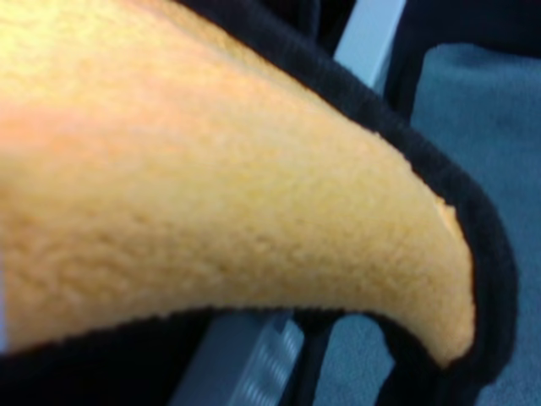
Prompt: how far is the surface at (437, 181) from the surface at (470, 343) in real life
[mm]
Response: 27 millimetres

Prompt: how far is the surface at (467, 234) from the surface at (490, 320) in real life
[mm]
Response: 14 millimetres

Prompt: how far is the surface at (475, 258) from the surface at (446, 354) in real life
[mm]
Response: 17 millimetres

Prompt: 120 millimetres — is the surface at (475, 258) closer than that to the camera?
a: No b: Yes
Response: b

Prompt: At what distance from the camera does the surface at (446, 354) appear?
a: 24 millimetres b: 85 millimetres c: 160 millimetres d: 45 millimetres
Response: b

